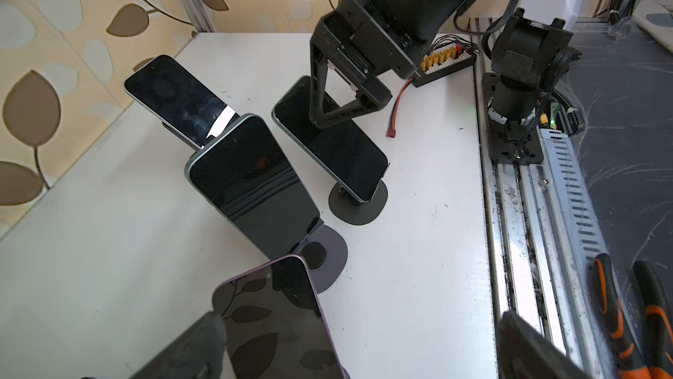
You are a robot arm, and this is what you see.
The left-right offset of the dark phone at pixel 161,85 with respect to the end effector is 0.256m left.
Measured at the fingertips, my distance to the phone stand at pixel 355,212 is 0.285m.
According to the wrist camera, the dark phone at pixel 161,85 sits relative to the claw's center line at 0.018m up.
